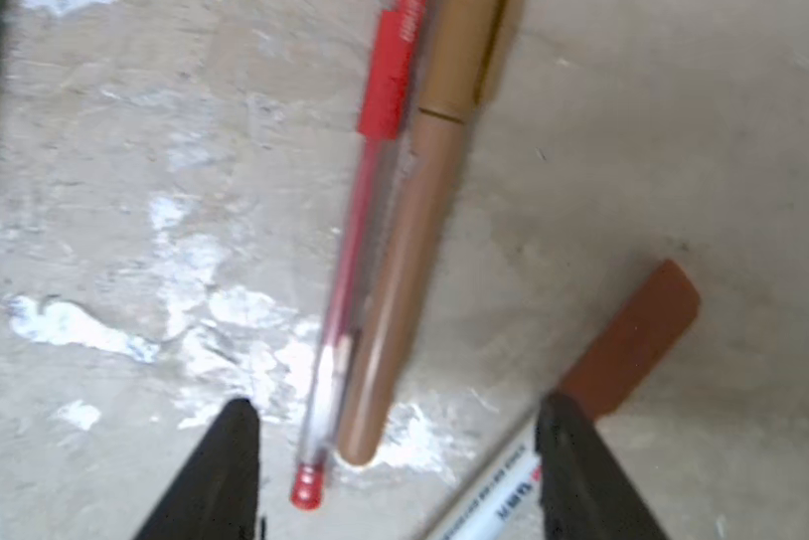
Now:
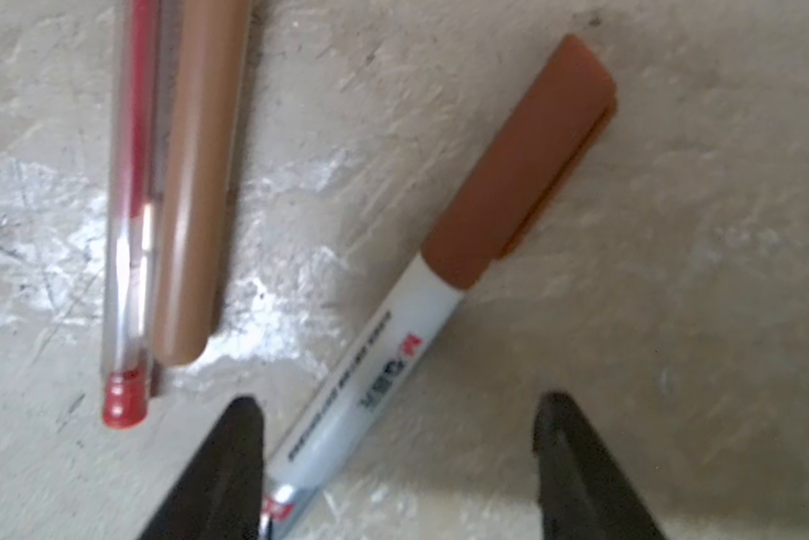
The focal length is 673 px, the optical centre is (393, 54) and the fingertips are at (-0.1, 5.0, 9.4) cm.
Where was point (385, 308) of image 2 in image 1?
[519, 442]
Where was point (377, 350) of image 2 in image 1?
[512, 474]
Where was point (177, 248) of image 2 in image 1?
[368, 375]
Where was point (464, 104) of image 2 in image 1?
[584, 294]
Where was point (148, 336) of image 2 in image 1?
[333, 440]
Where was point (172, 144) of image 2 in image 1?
[374, 296]
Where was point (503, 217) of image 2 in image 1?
[611, 384]
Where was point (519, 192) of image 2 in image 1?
[624, 367]
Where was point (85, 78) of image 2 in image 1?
[307, 235]
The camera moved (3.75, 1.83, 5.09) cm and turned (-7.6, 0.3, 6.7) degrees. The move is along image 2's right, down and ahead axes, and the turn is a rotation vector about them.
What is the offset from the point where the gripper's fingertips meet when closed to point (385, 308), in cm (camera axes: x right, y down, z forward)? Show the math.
Same point in image 1: (519, 442)
Lens distortion: small
With the camera's turn undone = (519, 442) rotated by (7.6, -0.3, -6.7) degrees = (544, 315)
Disparity in x = 544 − 385 = 159 px
Pixels from centre = 544 − 393 = 151 px
Depth = (focal length × move right − pixels from centre × move ahead) ÷ disparity = (673 × 3.75 − 151 × 5.09) ÷ 159 = (2523.75 − 768.59) ÷ 159 = 1755.16 ÷ 159 = 11.0 cm
Right of the camera ≈ -0.1 cm
Down from the camera ≈ 3.9 cm
Offset = (right, down, depth) − fingertips = (-0.1, 3.9, 11.0) − (-0.1, 5.0, 9.4) = (0.0, -1.1, 1.6) cm
Would closing now pinch that exact spot? no
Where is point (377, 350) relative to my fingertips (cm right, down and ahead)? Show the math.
Same point in image 1: (512, 474)
Lens distortion: small
With the camera's turn undone = (512, 474) rotated by (7.6, -0.3, -6.7) degrees = (540, 344)
Disparity in x = 540 − 377 = 163 px
Pixels from centre = 540 − 393 = 147 px
Depth = (focal length × move right − pixels from centre × move ahead) ÷ disparity = (673 × 3.75 − 147 × 5.09) ÷ 163 = (2523.75 − 748.23) ÷ 163 = 1775.52 ÷ 163 = 10.9 cm
Right of the camera ≈ -0.3 cm
Down from the camera ≈ 4.5 cm
Offset = (right, down, depth) − fingertips = (-0.3, 4.5, 10.9) − (-0.1, 5.0, 9.4) = (-0.2, -0.5, 1.5) cm
Would closing now pinch that exact spot? no
